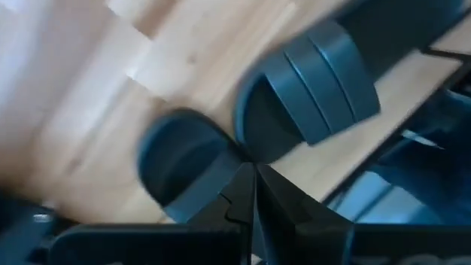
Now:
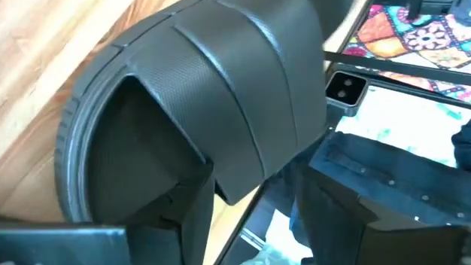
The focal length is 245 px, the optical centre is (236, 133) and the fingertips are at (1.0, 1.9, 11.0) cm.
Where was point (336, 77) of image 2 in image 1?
[470, 74]
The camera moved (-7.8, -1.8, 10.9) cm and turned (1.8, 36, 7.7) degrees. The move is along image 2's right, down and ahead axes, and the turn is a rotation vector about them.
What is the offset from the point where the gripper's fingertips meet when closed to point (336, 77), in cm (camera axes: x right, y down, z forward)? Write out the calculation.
In image 1: (470, 74)
Lens distortion: small
With the camera's turn undone = (470, 74) rotated by (-1.8, -36, -7.7) degrees = (263, 83)
Disparity in x = 263 - 336 = -73 px
Pixels from centre = 263 - 236 = 27 px
Depth = (focal length * move right - pixels from centre * move ahead) / disparity = (245 * (-7.8) - 27 * 10.9) / (-73) = (-1911 - 294.3) / (-73) = -2205.3 / (-73) = 30.2 cm
Right of the camera = (x - centre x) * depth / focal length = (336 - 236) * 30.2 / 245 = 12.3 cm
Down from the camera = (y - centre y) * depth / focal length = (77 - 133) * 30.2 / 245 = -6.9 cm
Offset = (right, down, depth) - fingertips = (12.3, -6.9, 30.2) - (1.0, 1.9, 11.0) = (11.3, -8.8, 19.2) cm
Between the fingers? no
